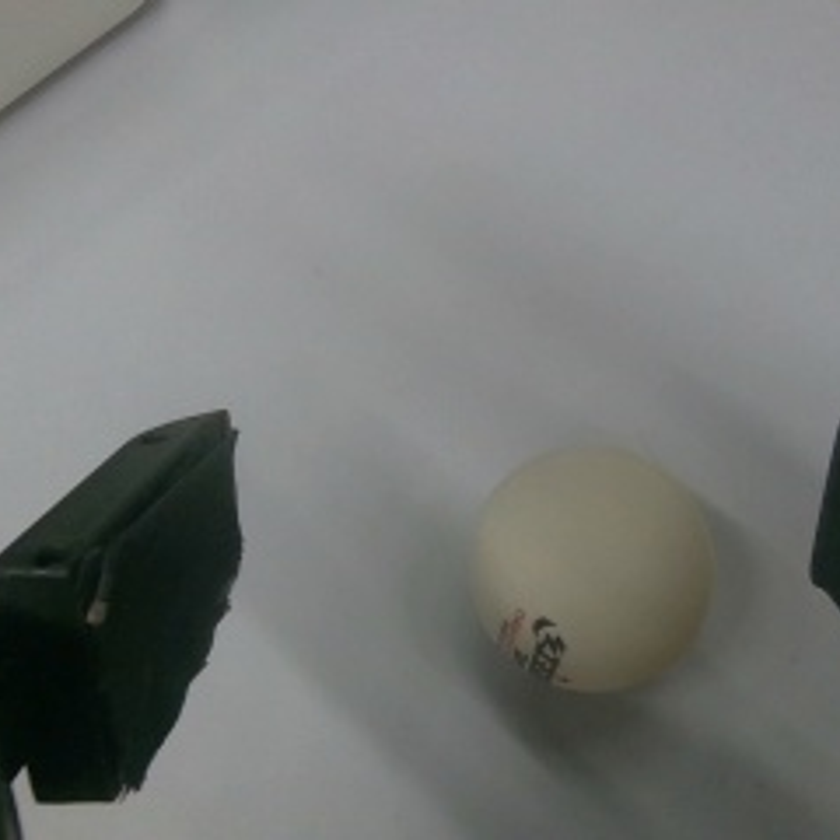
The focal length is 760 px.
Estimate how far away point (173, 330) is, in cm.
18.7
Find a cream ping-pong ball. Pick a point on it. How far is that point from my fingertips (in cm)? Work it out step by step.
Where the fingertips would meet: at (510, 463), depth ≈ 11.2 cm
Cream ping-pong ball: at (593, 568), depth ≈ 11.2 cm
Forward = object depth - fingertip depth = 11.2 - 11.2 = 0.0 cm
Right of the fingertips ≈ 1.2 cm
Down from the fingertips ≈ 1.5 cm
Straight-line distance = √(forward² + right² + down²) = √(0.0² + 1.2² + 1.5²) = 1.9 cm
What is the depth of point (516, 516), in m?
0.120
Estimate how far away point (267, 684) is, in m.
0.146
